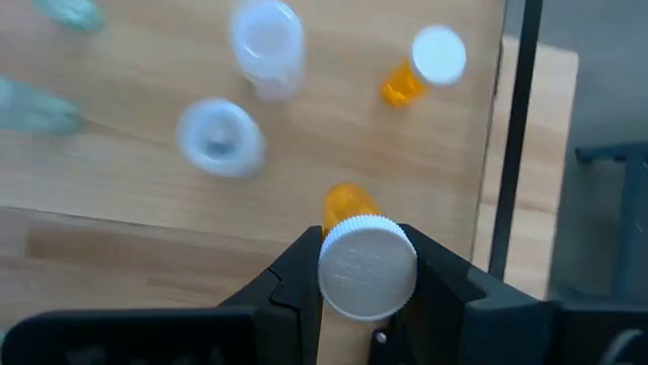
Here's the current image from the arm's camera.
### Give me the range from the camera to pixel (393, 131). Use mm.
Around 213 mm.

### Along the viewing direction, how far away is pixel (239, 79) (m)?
Around 0.201 m.

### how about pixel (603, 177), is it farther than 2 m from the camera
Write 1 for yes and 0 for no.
0

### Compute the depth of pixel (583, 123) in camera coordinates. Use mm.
Around 1276 mm.

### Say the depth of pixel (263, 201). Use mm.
Around 203 mm.

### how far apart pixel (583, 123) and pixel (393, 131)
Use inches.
Around 56.8 in.

